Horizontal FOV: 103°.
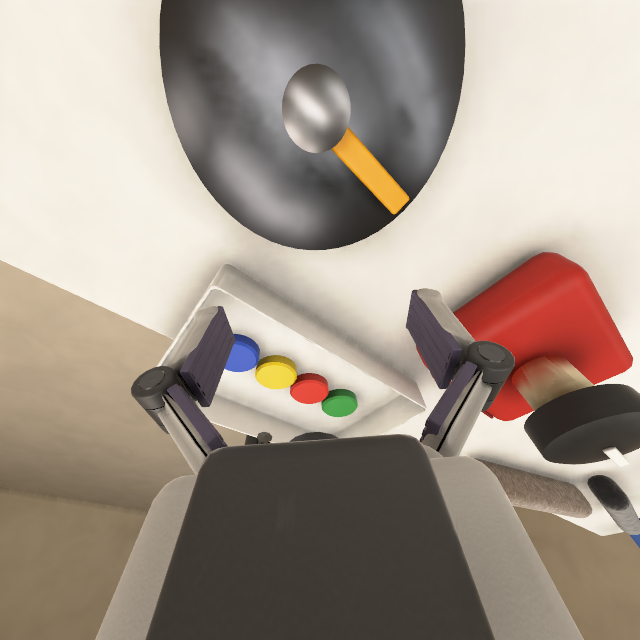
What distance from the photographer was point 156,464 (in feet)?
8.216

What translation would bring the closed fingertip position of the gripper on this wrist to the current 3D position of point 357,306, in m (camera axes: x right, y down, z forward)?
(0.047, -0.014, 0.176)

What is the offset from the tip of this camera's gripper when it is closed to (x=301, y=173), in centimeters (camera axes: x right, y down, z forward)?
(-1.1, -9.0, 2.2)

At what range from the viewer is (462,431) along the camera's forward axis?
0.076 meters

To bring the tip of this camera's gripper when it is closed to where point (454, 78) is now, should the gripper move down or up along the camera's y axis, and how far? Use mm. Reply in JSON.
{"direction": "up", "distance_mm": 132}

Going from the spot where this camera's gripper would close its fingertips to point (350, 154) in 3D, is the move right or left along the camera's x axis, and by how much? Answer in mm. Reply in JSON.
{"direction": "right", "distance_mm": 19}

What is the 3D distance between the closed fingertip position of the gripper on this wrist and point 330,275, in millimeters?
156

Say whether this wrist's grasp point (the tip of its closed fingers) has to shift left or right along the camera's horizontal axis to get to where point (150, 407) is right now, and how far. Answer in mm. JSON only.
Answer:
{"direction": "left", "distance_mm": 59}

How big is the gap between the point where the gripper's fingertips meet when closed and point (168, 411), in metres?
0.079

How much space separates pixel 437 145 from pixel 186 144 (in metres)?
0.157

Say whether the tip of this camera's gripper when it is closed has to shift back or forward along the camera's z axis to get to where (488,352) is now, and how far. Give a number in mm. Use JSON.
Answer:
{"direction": "back", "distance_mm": 47}

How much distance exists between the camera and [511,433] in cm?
53.0

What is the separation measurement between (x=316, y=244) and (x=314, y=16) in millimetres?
115

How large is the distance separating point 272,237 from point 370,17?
4.90 inches

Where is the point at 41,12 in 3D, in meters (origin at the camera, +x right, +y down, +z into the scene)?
(-0.178, -0.197, 0.161)

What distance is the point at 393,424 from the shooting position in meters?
0.404

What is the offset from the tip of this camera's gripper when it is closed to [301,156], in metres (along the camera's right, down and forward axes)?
(-0.010, -0.096, 0.016)

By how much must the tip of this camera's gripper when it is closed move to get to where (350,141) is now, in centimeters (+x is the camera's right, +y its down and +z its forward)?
(1.8, -10.0, 0.8)

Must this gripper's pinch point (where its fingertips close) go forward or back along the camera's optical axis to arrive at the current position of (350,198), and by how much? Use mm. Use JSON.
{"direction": "forward", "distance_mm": 34}

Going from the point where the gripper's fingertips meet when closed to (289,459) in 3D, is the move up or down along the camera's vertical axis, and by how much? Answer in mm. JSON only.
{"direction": "down", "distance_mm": 21}
